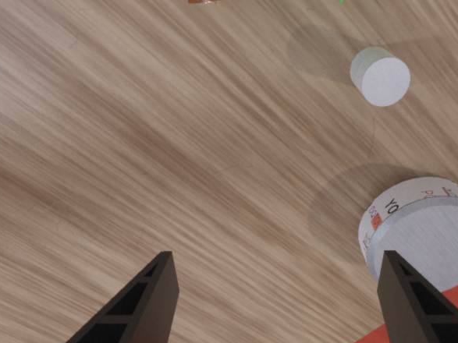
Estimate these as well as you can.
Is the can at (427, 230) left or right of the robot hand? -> Right
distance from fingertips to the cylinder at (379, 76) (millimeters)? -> About 134 millimeters
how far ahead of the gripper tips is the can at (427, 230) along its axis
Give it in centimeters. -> About 11.7 centimeters
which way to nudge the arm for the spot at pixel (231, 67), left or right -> Left
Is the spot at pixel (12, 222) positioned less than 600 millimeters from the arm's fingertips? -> Yes
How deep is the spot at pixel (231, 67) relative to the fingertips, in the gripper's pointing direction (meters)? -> About 0.148 meters
